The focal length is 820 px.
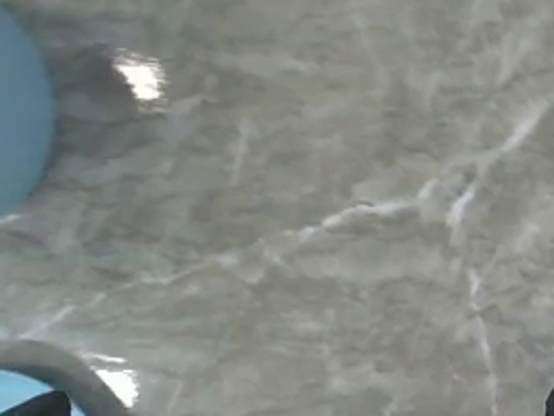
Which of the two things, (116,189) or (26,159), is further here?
(116,189)

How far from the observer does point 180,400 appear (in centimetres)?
36.1

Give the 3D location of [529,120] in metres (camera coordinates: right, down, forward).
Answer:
(0.105, -0.036, 0.341)

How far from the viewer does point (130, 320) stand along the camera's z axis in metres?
0.360

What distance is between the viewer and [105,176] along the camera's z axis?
35.8cm

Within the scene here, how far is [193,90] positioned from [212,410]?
5.43 inches

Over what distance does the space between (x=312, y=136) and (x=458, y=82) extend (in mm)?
64

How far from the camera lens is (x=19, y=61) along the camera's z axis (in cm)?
32.7

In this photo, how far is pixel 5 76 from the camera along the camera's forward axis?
309mm

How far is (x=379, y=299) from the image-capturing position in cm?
35.1

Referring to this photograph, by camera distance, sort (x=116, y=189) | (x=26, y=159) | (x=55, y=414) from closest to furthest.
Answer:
1. (x=55, y=414)
2. (x=26, y=159)
3. (x=116, y=189)

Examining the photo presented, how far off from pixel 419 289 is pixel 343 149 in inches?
2.65

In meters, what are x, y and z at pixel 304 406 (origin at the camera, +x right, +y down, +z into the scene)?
(0.012, 0.088, 0.356)

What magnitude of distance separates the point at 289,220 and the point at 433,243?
0.204 ft

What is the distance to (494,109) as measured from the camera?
1.124 feet

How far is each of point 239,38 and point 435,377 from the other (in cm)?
16.5

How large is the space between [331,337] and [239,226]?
0.203 ft

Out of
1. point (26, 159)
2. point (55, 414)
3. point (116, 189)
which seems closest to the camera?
point (55, 414)

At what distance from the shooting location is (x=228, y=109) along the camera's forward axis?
35.2 cm

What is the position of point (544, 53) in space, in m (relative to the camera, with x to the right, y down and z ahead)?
(0.110, -0.063, 0.340)

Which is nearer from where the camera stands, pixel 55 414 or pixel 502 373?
pixel 55 414

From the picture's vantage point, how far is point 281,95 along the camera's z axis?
1.147ft
